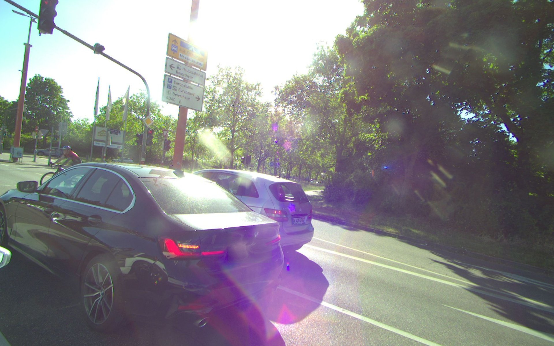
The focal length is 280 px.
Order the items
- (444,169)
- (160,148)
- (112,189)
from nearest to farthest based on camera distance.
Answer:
(112,189)
(444,169)
(160,148)

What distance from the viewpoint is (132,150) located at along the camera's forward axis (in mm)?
75394

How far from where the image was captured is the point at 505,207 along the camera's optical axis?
11001mm

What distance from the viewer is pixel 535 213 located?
10839 millimetres

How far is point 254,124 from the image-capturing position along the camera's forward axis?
1360 inches

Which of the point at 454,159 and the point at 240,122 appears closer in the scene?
the point at 454,159

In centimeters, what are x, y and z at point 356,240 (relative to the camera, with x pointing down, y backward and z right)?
(182, -895, 246)

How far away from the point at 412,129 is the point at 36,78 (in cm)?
6811

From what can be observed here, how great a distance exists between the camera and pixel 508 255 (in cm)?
884

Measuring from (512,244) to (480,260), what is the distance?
2951 mm

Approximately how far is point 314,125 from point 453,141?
17.1m

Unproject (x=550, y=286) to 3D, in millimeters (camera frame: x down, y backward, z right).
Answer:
(2326, -6506, 6234)

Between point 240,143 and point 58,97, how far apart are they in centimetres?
4244

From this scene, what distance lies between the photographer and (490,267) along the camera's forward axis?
7656 millimetres

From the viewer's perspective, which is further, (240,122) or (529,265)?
(240,122)

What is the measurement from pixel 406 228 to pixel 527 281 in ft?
17.1

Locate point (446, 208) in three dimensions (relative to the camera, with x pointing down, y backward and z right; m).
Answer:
(1.18, -12.65, 7.49)

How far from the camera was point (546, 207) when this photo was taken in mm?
10579

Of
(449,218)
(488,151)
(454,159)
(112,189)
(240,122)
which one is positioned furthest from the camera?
(240,122)

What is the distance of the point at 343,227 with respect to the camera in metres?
11.7

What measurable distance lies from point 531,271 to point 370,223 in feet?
17.8

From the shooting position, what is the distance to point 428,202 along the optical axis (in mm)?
12790

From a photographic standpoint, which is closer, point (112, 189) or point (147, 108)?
point (112, 189)
